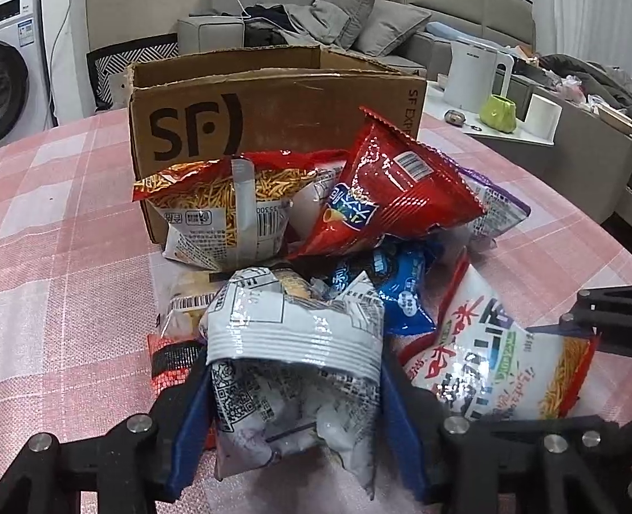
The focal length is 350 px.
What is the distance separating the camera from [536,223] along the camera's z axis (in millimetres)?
332

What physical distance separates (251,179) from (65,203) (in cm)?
26.2

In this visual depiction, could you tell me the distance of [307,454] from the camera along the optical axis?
0.509 ft

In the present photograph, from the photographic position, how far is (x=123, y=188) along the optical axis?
0.327 m

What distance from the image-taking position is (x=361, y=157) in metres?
0.199

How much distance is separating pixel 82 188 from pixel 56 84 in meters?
1.702

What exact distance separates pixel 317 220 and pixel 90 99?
2.413 metres

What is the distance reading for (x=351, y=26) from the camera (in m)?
1.854

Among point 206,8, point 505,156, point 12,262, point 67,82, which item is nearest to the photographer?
point 12,262

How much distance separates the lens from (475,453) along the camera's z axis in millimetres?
64

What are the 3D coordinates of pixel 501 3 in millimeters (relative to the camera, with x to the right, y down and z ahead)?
(1984, -2668, 2580)

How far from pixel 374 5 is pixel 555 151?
159.2 cm

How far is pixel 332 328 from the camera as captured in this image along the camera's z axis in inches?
4.15

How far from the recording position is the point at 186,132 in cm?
20.7

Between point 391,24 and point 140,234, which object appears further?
point 391,24

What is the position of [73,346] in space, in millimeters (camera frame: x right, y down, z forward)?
(-156, 58, 182)

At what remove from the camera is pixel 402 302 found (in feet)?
0.583

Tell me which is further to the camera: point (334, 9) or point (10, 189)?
point (334, 9)

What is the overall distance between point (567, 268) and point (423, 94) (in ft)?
0.701

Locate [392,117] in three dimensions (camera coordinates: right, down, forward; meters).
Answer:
(0.063, -0.115, 0.268)

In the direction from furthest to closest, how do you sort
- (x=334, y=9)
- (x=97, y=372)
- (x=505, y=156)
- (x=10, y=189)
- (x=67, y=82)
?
(x=334, y=9), (x=67, y=82), (x=505, y=156), (x=10, y=189), (x=97, y=372)

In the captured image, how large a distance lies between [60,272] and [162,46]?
250.5 cm

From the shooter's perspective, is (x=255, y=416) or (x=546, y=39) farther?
(x=546, y=39)
